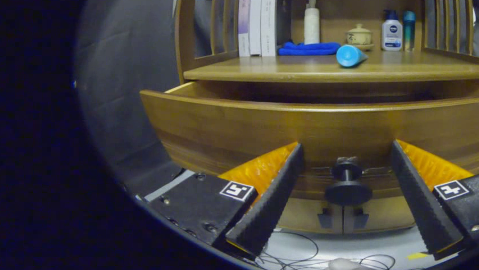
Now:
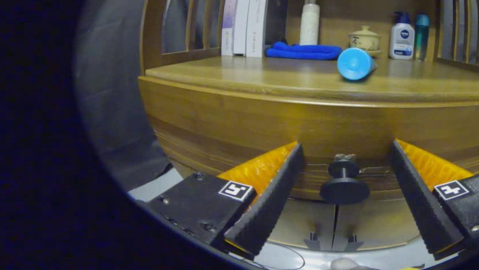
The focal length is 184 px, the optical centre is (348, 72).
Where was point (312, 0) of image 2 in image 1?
[312, 4]
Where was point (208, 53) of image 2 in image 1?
[229, 56]
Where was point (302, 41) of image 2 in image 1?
[306, 40]
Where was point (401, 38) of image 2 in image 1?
[390, 32]
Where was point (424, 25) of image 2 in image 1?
[410, 20]
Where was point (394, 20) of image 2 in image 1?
[384, 17]
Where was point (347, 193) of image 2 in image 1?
moved
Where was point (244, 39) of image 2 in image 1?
[258, 42]
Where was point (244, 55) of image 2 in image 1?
[259, 55]
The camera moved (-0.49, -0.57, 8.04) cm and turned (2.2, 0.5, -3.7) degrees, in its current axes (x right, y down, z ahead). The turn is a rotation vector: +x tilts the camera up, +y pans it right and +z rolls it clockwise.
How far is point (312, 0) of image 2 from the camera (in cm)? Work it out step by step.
In image 1: (312, 4)
Lens distortion: too large to triangulate
Depth ≈ 42.7 cm
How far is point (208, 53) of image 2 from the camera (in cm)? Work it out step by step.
In image 1: (229, 56)
Lens distortion: too large to triangulate
Depth ≈ 28.0 cm
